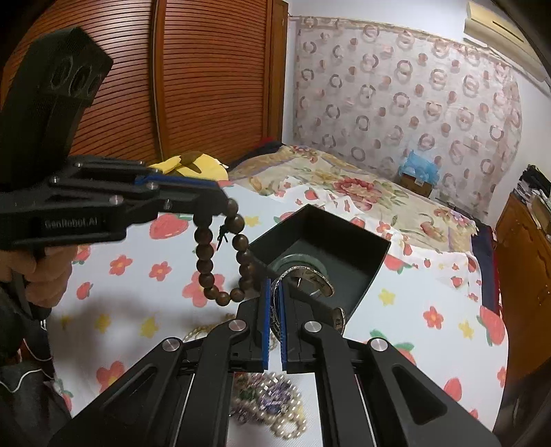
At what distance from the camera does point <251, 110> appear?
About 1.098 m
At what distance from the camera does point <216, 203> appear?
About 0.128 m
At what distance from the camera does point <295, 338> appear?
About 0.075 m
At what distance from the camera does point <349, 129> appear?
About 1.797 m
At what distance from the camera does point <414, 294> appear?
About 0.234 m
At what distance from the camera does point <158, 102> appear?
About 0.656 m
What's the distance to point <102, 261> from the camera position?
About 0.265 m
